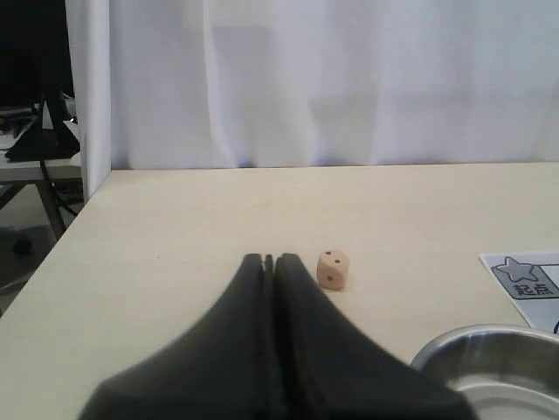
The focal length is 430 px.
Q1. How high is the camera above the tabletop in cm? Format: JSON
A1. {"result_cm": 29.3}

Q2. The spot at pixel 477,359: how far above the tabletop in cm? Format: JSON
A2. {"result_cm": 2.1}

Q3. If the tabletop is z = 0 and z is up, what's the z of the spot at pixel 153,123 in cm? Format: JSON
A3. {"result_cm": 7.9}

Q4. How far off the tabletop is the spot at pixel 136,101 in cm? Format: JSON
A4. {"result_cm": 11.3}

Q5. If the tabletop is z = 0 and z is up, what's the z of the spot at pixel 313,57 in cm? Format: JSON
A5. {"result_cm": 17.1}

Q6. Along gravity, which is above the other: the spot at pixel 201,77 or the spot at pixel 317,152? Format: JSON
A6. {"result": "spot at pixel 201,77"}

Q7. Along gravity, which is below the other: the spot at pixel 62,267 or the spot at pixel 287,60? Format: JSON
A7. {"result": "spot at pixel 62,267"}

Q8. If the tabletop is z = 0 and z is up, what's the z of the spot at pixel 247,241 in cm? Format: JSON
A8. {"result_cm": 0.0}

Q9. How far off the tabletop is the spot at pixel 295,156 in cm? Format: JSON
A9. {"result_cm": 1.8}

